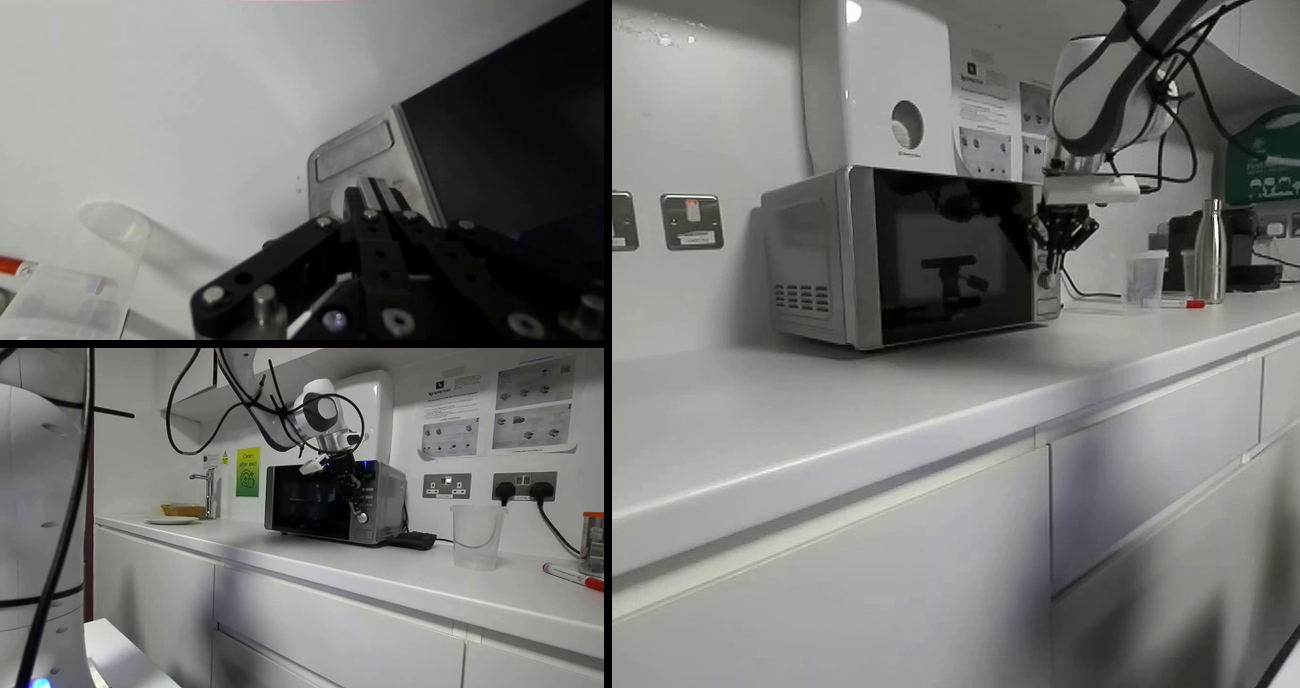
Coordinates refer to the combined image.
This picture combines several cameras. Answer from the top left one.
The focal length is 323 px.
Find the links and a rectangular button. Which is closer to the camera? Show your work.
Links: at (271, 257), depth ≈ 10.3 cm
Rectangular button: at (354, 151), depth ≈ 22.9 cm
Comparison: 10.3 < 22.9
Answer: links
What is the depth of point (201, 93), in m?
0.243
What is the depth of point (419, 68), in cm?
23.0
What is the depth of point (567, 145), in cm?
14.7
